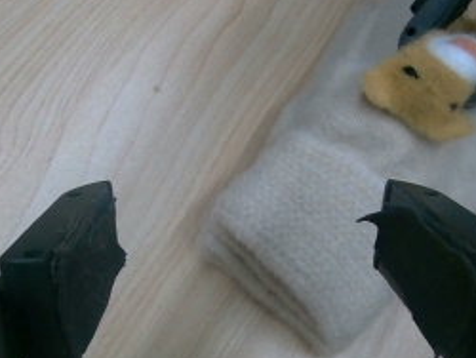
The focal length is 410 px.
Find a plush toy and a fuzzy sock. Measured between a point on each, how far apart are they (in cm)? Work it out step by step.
Plush toy: pixel (421, 82), depth ~ 14.5 cm
Fuzzy sock: pixel (286, 240), depth ~ 16.8 cm
Difference in the image plane ~ 7.2 cm
Depth difference = 16.8 - 14.5 = 2.3 cm
Straight-line distance = sqrt(difference in the image plane**2 + depth difference**2) = sqrt(7.2**2 + 2.3**2) = 7.6 cm
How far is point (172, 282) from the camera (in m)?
0.175
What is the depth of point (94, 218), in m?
0.089
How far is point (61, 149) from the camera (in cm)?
18.9
